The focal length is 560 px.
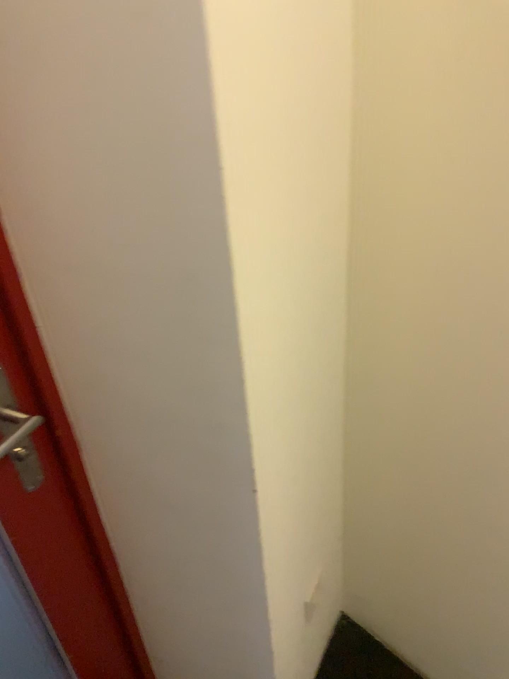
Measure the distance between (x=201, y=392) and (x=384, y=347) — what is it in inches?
16.4

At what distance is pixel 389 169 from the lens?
823 millimetres

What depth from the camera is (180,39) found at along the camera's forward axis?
1.56ft

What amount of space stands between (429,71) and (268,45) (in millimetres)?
262

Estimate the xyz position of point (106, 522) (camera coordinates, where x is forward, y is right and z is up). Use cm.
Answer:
(99, -26, -34)

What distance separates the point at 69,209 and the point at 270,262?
9.4 inches

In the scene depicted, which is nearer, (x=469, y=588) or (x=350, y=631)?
(x=469, y=588)

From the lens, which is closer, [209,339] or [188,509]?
[209,339]

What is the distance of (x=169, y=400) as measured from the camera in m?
0.74

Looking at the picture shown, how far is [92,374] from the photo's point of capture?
777 mm

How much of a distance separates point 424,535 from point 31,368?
0.82 metres

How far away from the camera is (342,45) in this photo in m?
0.75

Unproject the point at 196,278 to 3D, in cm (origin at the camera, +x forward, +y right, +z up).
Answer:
(61, -6, 6)

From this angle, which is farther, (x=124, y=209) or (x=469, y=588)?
(x=469, y=588)

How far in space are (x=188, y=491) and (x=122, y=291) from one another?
0.33 m

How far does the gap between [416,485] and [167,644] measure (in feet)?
2.00

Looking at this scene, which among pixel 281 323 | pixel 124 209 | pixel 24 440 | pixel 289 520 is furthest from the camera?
pixel 289 520

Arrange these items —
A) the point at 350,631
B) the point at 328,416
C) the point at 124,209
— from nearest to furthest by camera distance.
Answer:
the point at 124,209, the point at 328,416, the point at 350,631

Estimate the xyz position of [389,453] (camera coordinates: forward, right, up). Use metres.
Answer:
(1.10, 0.27, -0.24)

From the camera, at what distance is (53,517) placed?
0.91m

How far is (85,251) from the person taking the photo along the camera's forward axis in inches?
25.8

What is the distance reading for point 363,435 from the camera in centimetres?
114

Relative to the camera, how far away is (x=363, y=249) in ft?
3.05
